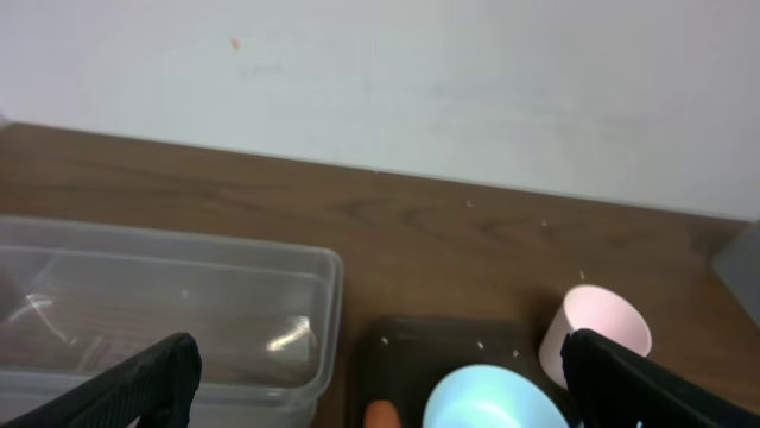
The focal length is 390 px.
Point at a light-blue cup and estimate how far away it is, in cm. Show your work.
Pixel: (483, 397)
Endpoints: (430, 396), (546, 396)
Size in the image = 546 - 430 = 116 px
Real size ≈ 9.7 cm
Depth = focal length · real size / size in the image = 390 · 9.7 / 116 = 32.6 cm
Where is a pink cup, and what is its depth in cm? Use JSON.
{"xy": [595, 309], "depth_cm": 36.6}
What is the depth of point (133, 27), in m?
0.487
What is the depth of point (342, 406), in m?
0.337
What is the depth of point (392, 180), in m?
0.600
